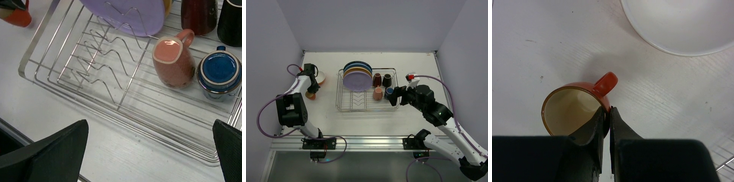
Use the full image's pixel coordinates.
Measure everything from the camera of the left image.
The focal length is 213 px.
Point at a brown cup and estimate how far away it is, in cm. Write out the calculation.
Location: (199, 2)
Opposite edges: (181, 4), (217, 4)
Apparent size = 217 - 181 = 36 px
Physical size ~ 5.8 cm
Depth = focal length * physical size / apparent size = 213 * 5.8 / 36 = 34.3 cm
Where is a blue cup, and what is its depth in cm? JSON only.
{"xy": [220, 71], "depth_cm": 28.6}
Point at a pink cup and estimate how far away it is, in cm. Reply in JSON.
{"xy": [172, 62], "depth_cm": 30.0}
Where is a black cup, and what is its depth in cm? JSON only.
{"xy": [239, 13], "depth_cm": 30.5}
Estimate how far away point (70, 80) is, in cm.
49.1
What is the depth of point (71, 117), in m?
0.47
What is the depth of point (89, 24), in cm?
51.7
